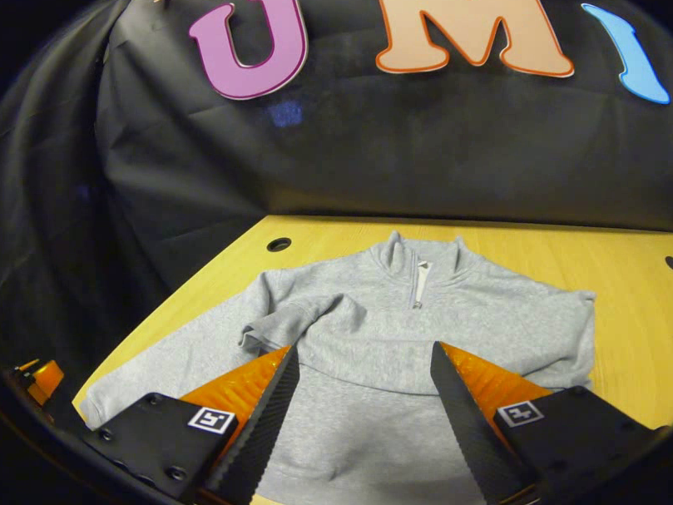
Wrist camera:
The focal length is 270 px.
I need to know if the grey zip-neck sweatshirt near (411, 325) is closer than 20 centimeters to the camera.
No.
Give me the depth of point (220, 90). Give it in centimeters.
I'd estimate 40.1 centimeters.
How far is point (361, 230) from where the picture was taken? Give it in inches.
Around 21.2 inches.
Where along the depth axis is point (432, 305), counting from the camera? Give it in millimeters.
It's 305 millimeters away.
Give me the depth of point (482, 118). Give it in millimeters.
The camera is 346 millimeters from point (482, 118).
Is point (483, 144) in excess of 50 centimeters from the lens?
No.
